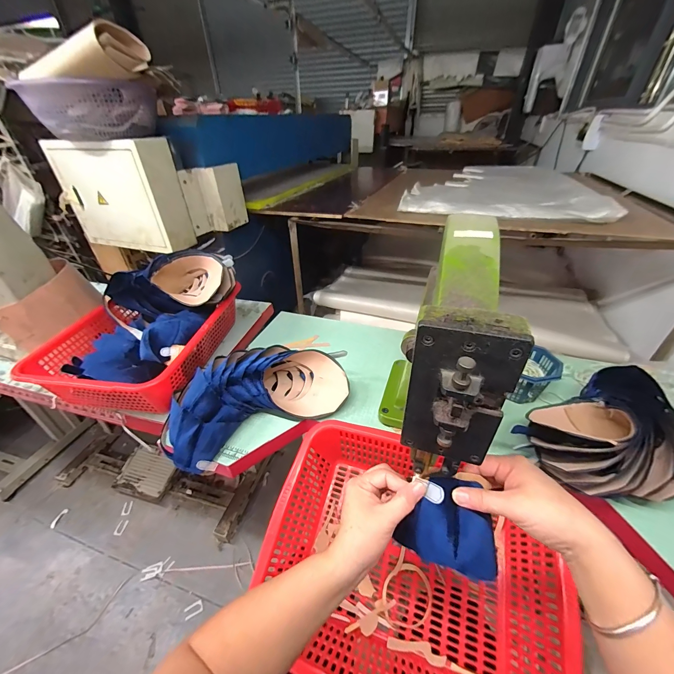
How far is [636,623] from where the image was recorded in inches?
8.81

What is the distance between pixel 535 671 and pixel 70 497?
1.553 m

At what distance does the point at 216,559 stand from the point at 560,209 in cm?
179.6

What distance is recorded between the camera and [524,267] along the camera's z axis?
1.916 m

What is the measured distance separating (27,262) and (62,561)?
3.476 feet

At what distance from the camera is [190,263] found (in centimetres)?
78.3

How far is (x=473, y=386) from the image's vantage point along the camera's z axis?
0.218m

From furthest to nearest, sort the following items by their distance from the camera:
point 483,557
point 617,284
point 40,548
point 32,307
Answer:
point 617,284 > point 40,548 > point 32,307 > point 483,557

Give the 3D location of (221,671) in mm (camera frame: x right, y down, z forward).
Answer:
(-111, 321, 286)

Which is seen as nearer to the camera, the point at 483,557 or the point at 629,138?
the point at 483,557

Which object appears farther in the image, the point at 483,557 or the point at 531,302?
the point at 531,302

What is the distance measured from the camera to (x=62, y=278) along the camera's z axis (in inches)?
26.12

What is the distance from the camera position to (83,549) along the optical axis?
3.450 feet

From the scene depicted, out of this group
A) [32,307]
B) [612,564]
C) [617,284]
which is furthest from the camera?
[617,284]

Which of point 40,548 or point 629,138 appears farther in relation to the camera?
point 629,138

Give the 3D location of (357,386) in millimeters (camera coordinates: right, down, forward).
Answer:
(45, 112, 668)

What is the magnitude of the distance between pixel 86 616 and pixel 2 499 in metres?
0.664

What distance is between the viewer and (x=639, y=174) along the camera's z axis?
1.512 metres

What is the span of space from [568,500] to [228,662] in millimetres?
355

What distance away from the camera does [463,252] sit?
33.4cm

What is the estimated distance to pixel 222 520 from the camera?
1063 mm

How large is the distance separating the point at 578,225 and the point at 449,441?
1210mm

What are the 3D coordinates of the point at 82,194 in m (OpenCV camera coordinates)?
(-0.966, -0.542, 1.129)
